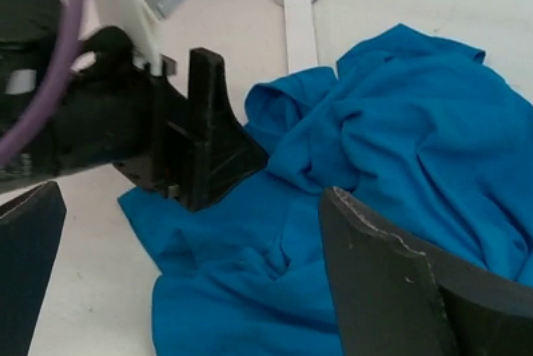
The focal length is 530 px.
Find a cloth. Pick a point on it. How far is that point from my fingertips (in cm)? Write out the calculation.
Where the fingertips would meet: pixel (189, 198), depth ≈ 14.9 cm
Cloth: pixel (417, 129), depth ≈ 38.1 cm
Forward = object depth - fingertip depth = 38.1 - 14.9 = 23.2 cm
Right of the fingertips ≈ 15.7 cm
Down from the fingertips ≈ -2.5 cm
Total distance = √(forward² + right² + down²) = √(23.2² + 15.7² + (-2.5)²) = 28.1 cm
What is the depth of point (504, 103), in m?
0.418
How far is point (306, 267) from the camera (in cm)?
35.3
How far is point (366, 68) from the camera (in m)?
0.469
